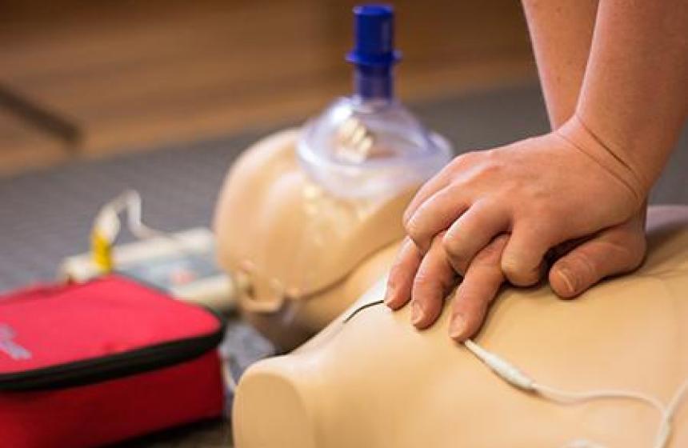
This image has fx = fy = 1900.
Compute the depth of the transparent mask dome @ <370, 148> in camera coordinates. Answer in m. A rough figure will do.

1.28

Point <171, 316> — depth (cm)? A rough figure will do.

119

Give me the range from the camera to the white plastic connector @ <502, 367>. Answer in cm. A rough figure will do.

93

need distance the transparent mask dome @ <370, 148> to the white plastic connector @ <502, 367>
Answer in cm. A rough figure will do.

38

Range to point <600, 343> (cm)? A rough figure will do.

93

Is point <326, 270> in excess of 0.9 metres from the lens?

Yes.

